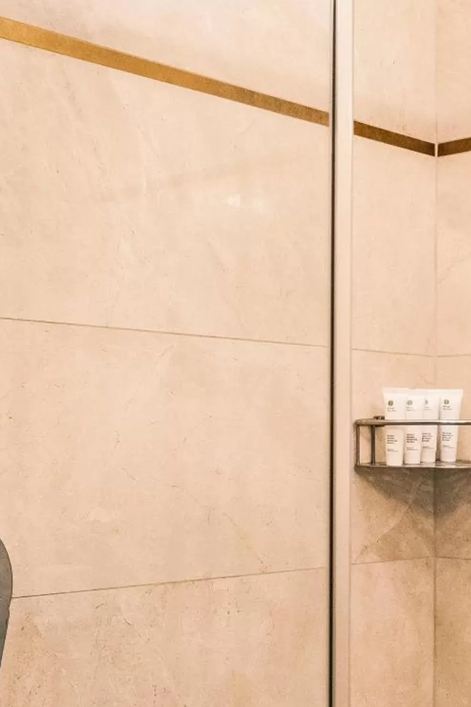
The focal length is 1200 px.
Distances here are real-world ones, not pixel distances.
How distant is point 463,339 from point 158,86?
1.88ft

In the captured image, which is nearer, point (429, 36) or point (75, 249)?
point (75, 249)

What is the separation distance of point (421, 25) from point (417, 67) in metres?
0.05

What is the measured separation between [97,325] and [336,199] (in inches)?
11.8

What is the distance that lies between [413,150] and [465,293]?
0.63ft

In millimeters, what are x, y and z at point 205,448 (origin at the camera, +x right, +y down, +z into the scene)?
(-26, 82, 1030)

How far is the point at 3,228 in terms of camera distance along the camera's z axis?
0.95 m

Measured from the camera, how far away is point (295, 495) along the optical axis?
43.3 inches

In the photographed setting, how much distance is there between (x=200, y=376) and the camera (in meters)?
1.03

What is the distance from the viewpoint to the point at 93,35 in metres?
0.98

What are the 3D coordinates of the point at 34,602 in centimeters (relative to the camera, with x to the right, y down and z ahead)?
(-16, 20, 94)

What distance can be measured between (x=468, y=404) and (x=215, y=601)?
0.49m

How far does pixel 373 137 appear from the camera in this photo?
1.44m

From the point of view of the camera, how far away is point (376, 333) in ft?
4.66

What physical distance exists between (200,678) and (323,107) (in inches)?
21.2

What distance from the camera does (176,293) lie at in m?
1.02

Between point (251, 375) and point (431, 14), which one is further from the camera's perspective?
point (431, 14)

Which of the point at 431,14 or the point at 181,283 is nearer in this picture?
the point at 181,283

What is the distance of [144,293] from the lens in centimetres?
100

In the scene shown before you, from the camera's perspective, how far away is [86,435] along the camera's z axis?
964 mm

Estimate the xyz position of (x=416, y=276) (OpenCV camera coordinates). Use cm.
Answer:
(22, -9, 144)
